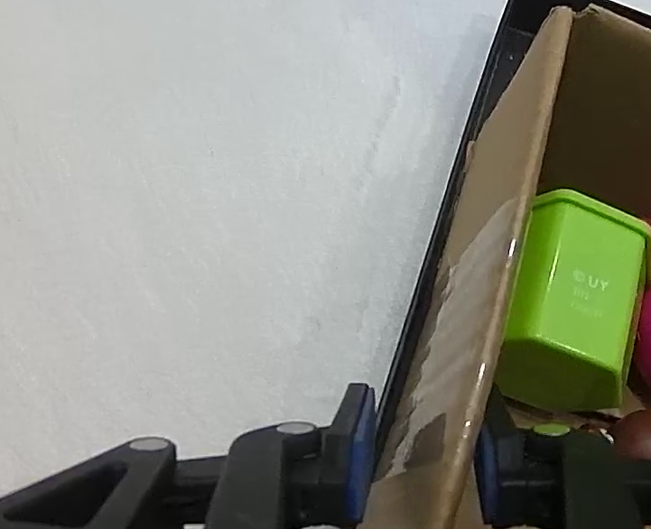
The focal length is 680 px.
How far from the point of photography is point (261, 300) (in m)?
0.223

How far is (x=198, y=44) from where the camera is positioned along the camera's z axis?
0.913 feet

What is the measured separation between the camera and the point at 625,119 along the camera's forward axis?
186 mm

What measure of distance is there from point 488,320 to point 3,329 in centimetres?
16.9

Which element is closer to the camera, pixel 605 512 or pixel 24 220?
pixel 605 512

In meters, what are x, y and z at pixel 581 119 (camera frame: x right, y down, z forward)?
(0.077, -0.044, 0.191)

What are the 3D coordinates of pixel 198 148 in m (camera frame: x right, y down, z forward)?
(-0.049, -0.044, 0.252)

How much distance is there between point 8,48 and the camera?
0.274 m

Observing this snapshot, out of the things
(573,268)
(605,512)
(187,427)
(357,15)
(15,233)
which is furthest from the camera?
(357,15)

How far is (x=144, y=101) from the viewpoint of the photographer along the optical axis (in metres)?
0.262

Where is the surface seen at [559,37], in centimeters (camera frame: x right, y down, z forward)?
(5.6, -5.6, 15.0)

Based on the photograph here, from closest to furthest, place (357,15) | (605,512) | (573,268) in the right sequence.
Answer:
1. (605,512)
2. (573,268)
3. (357,15)

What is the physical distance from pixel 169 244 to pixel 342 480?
14.9 cm

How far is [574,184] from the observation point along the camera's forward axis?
21.1 cm

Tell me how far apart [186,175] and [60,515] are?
0.175m

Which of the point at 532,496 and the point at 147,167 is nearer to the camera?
the point at 532,496

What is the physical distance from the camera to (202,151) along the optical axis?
0.251m

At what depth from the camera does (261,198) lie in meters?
0.242

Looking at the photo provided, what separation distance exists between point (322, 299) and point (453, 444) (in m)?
0.119

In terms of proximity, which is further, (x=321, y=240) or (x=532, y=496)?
(x=321, y=240)

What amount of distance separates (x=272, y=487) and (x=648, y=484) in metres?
0.053

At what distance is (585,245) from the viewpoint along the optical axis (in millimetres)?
174
